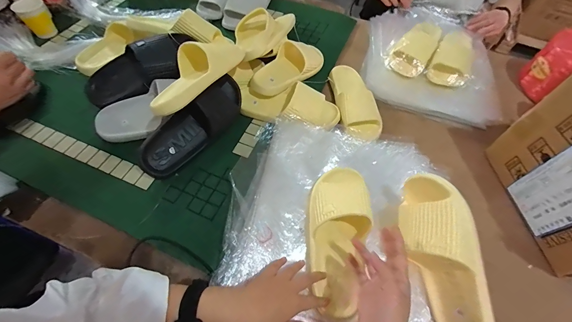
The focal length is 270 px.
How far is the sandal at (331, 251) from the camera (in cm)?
47.1
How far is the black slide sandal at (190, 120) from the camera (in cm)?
57.8
